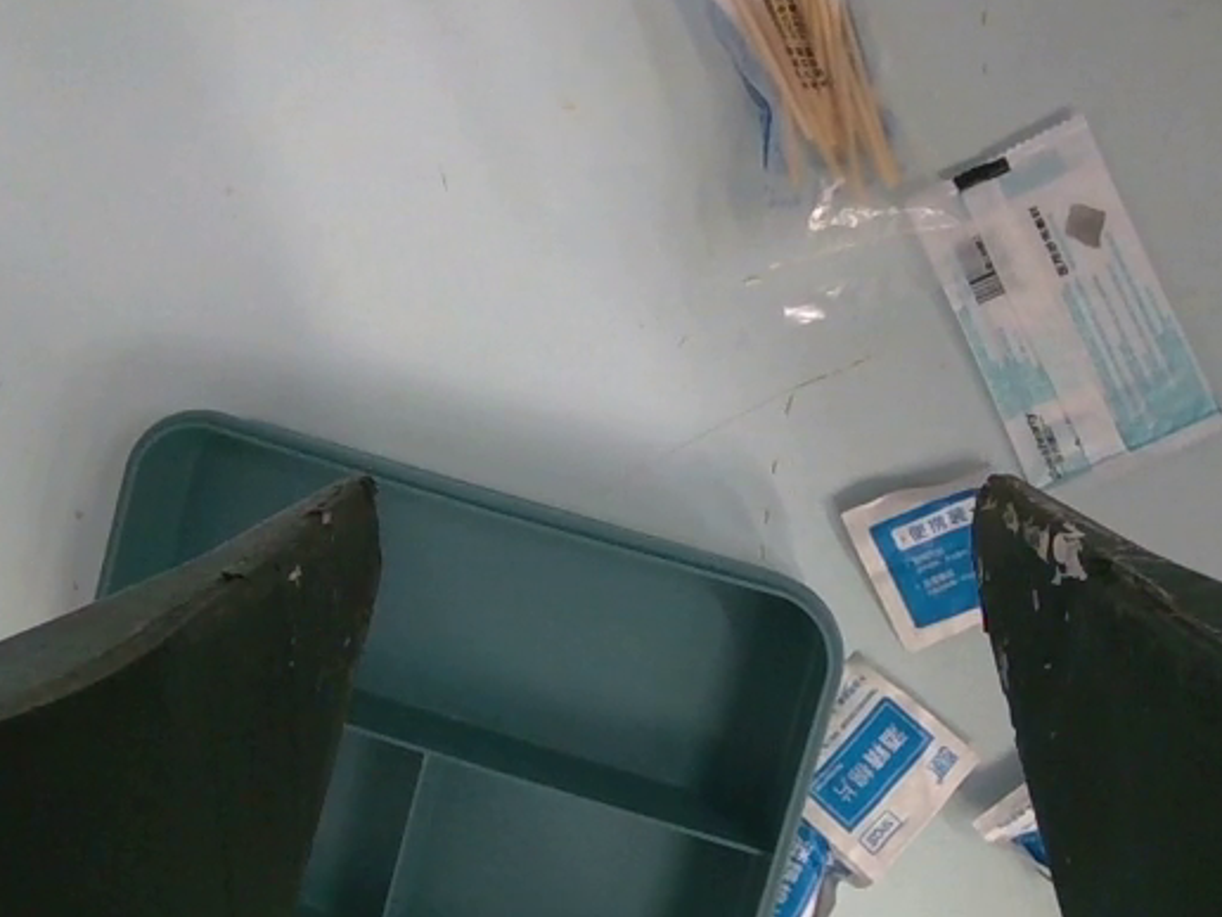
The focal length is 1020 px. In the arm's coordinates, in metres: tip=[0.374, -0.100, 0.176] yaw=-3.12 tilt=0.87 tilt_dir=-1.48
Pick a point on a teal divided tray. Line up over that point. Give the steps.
Teal divided tray: pixel (588, 714)
Going straight down, the gripper lands at: (719, 431)
Offset right in the image ~ -0.040 m
Offset up in the image ~ -0.087 m
Image right, in the arm's axes = (cos(yaw), sin(yaw)) = (cos(-3.12), sin(-3.12)) = (-1.000, -0.022)
Image up, in the arm's axes = (-sin(yaw), cos(yaw)) = (0.022, -1.000)
Move = offset right * image right + offset up * image up = -0.040 * (-1.000, -0.022) + (-0.087) * (0.022, -1.000) = (0.038, 0.088) m
Goal = tip + move = (0.374, -0.100) + (0.038, 0.088) = (0.412, -0.012) m
Length of the move = sqrt(0.038**2 + 0.088**2) = 0.096 m
Lined up to begin with (within 0.02 m)? 0.096 >= 0.02, so no
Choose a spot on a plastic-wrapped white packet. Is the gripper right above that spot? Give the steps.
Plastic-wrapped white packet: pixel (908, 527)
Going straight down, the gripper lands at: (719, 431)
Offset right in the image ~ 0.057 m
Offset up in the image ~ -0.028 m
Image right, in the arm's axes = (cos(yaw), sin(yaw)) = (cos(-3.12), sin(-3.12)) = (-1.000, -0.022)
Image up, in the arm's axes = (-sin(yaw), cos(yaw)) = (0.022, -1.000)
Move = offset right * image right + offset up * image up = 0.057 * (-1.000, -0.022) + (-0.028) * (0.022, -1.000) = (-0.058, 0.027) m
Goal = tip + move = (0.374, -0.100) + (-0.058, 0.027) = (0.316, -0.073) m
Length of the move = sqrt((-0.058)**2 + 0.027**2) = 0.064 m
Lined up (within 0.02 m)? 0.064 >= 0.02, so no
